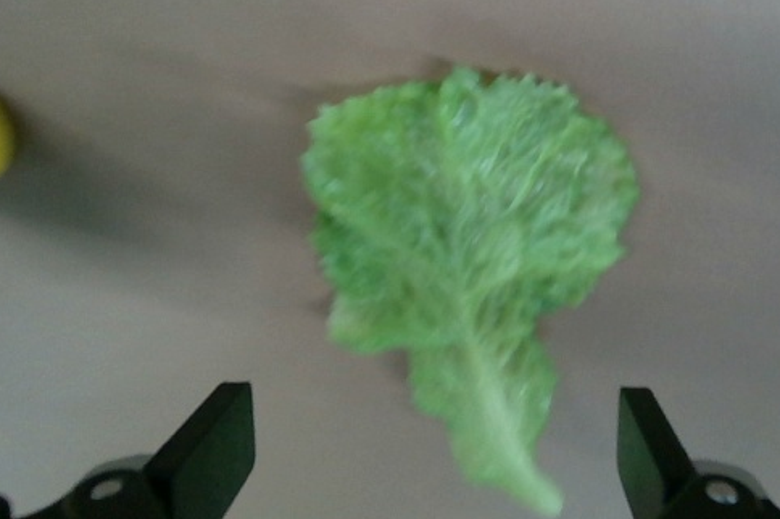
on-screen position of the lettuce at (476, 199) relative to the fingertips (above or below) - above
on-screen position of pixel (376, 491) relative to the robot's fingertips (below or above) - below
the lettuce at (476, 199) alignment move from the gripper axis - right by 0.9 centimetres; up by 4.6 centimetres
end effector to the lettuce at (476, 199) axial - 5.0 centimetres
